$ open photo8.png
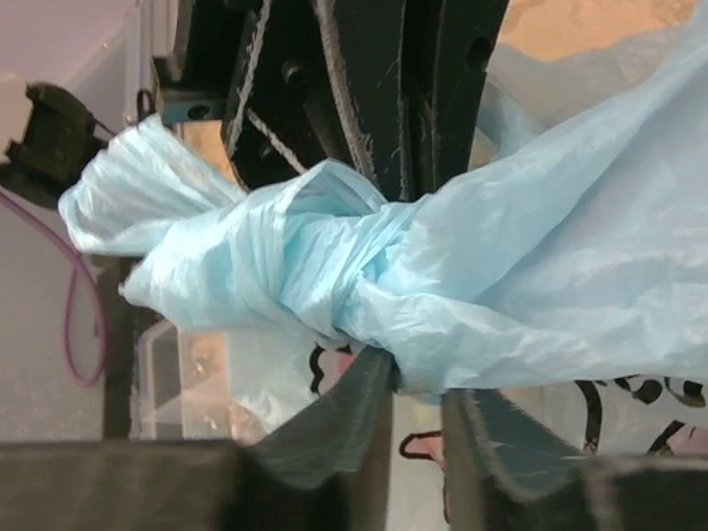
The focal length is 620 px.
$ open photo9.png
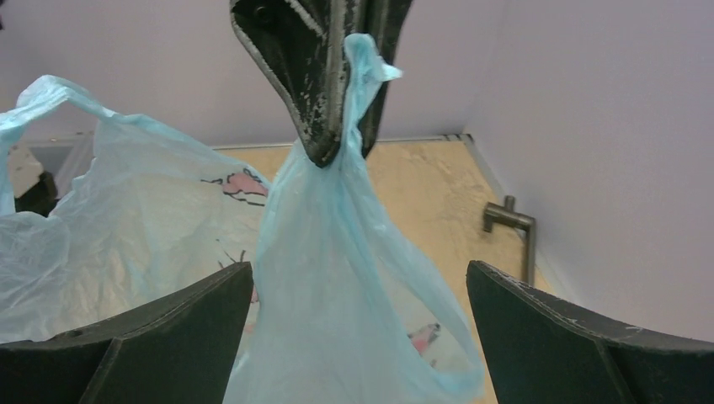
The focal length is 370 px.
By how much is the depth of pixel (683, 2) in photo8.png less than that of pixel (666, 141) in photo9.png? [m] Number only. 0.112
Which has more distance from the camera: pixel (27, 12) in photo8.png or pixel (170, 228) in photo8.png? pixel (27, 12) in photo8.png
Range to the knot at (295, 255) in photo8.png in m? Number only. 0.137
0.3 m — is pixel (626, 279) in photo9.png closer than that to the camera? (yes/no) no
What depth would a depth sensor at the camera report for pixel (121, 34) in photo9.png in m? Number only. 0.609
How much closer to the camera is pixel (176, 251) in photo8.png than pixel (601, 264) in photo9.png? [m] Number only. 0.366
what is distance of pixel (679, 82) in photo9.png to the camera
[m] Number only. 0.396
